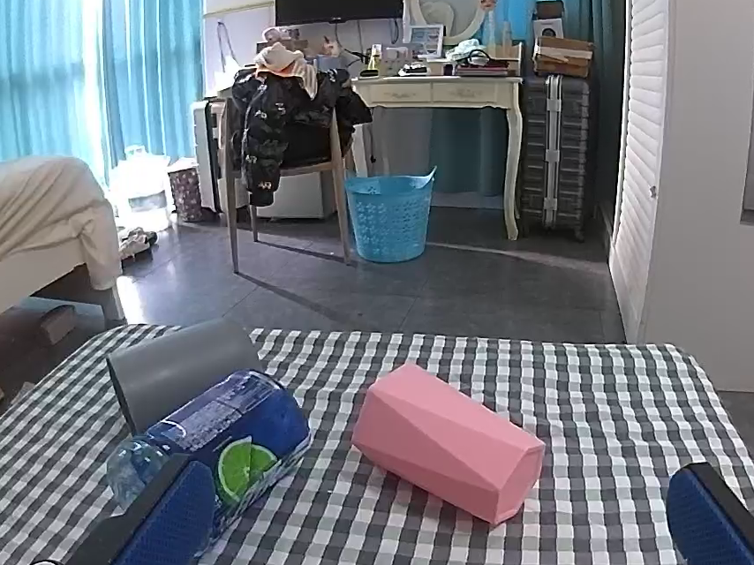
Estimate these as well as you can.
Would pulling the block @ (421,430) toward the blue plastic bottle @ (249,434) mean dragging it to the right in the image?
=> no
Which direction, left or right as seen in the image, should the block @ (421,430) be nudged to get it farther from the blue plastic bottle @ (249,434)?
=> right
